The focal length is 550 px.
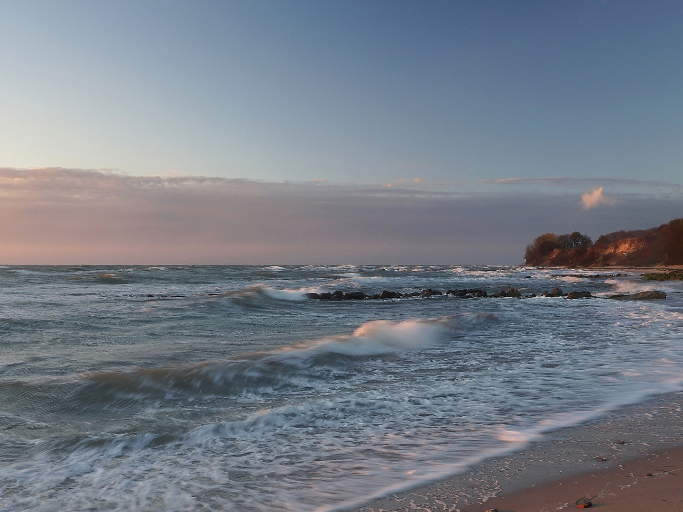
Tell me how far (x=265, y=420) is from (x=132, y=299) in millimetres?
21482

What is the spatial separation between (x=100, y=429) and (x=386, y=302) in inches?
776

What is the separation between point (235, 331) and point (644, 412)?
1025 centimetres

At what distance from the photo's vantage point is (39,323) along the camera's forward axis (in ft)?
47.7

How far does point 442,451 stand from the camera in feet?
14.6

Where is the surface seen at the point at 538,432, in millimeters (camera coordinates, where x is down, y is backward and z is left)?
(1601, -4863, -1790)

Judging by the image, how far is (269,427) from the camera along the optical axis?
17.8ft

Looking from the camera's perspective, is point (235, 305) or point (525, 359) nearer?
point (525, 359)

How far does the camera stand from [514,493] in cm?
343

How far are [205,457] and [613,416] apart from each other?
151 inches

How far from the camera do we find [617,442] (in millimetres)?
4322

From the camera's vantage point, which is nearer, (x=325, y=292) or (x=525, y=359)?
(x=525, y=359)

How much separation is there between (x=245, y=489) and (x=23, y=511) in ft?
4.56

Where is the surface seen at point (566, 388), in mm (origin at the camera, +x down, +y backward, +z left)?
(1637, -6562, -2771)

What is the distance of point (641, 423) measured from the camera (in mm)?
4824

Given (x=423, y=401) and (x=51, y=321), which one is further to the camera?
(x=51, y=321)

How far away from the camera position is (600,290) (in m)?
28.8

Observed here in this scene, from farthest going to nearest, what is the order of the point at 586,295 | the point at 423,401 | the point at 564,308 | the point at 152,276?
the point at 152,276
the point at 586,295
the point at 564,308
the point at 423,401

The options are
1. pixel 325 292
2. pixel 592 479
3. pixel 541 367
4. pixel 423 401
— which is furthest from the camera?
pixel 325 292

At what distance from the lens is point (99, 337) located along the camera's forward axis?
12.4m

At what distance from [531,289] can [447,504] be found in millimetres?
30630

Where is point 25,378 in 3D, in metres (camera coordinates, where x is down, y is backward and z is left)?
(1.70, -7.82, 4.36)

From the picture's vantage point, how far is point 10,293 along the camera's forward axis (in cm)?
2750
